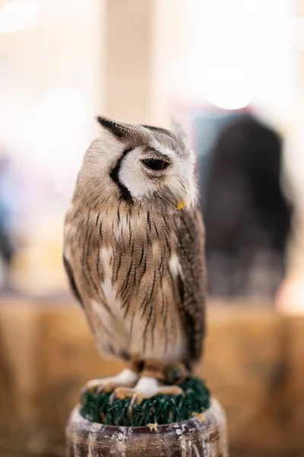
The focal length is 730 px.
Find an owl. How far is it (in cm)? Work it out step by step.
Pixel: (138, 256)
Edge pixels: (129, 123), (147, 395)
Span in pixels = √((147 − 129)² + (395 − 123)²) = 273 px
True span ≈ 20.7 cm
Depth = focal length × true span ÷ span in pixels = 730 × 20.7 ÷ 273 = 55.4 cm
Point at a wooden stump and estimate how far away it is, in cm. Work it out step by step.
Pixel: (150, 438)
Edge pixels: (68, 441), (226, 435)
Span in pixels = √((226 − 68)² + (441 − 435)²) = 158 px
True span ≈ 11.8 cm
Depth = focal length × true span ÷ span in pixels = 730 × 11.8 ÷ 158 = 54.5 cm
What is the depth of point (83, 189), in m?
0.551
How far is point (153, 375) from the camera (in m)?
0.597
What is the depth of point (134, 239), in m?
0.542
